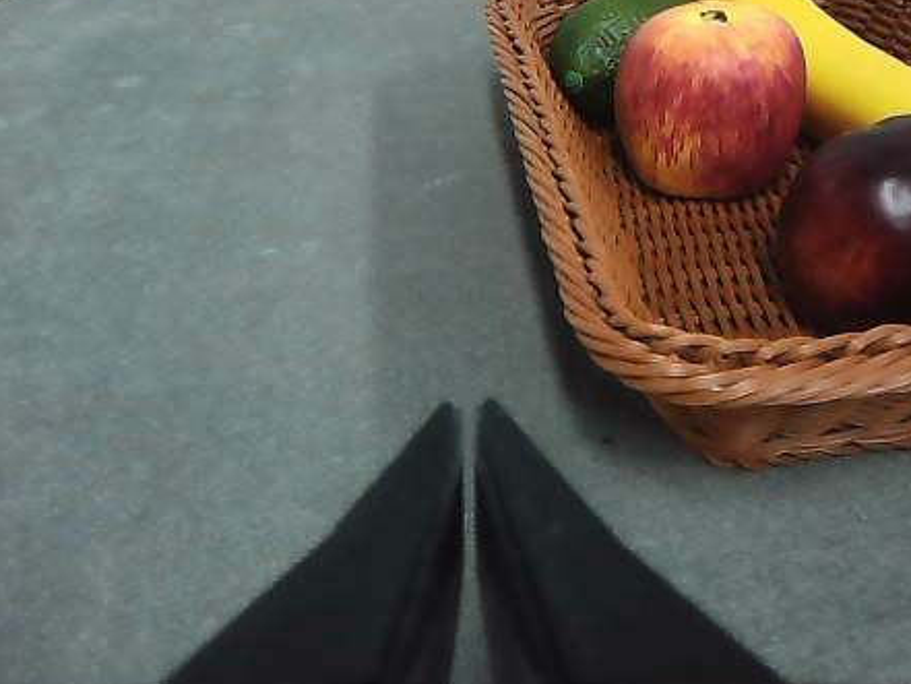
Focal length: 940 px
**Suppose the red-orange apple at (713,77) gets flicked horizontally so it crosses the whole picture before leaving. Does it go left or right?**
Left.

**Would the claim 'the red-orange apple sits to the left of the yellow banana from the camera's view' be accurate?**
Yes.

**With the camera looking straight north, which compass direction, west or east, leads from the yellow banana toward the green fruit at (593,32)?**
West.

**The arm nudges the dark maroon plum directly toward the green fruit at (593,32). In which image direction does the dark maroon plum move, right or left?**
Left.

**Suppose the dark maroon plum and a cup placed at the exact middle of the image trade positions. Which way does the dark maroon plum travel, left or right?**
Left.

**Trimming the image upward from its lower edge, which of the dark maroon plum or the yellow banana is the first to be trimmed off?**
The dark maroon plum.

